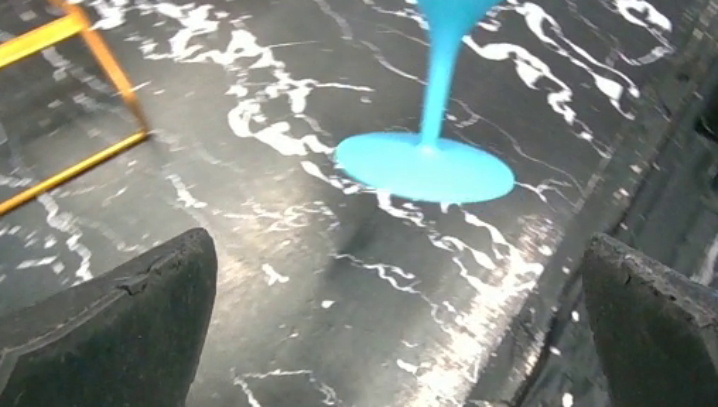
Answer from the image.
camera range to the point at (703, 279): 15.3 in.
camera range to the point at (75, 260): 13.8 in.
camera range to the point at (434, 260): 14.8 in.
camera range to the point at (277, 228): 14.5 in.
camera range to the point at (551, 250): 15.2 in.
camera range to the point at (101, 101): 14.8 in.
the point at (616, 2) z-depth: 17.7 in.
the point at (551, 250) ↔ the point at (101, 101) distance: 11.6 in.
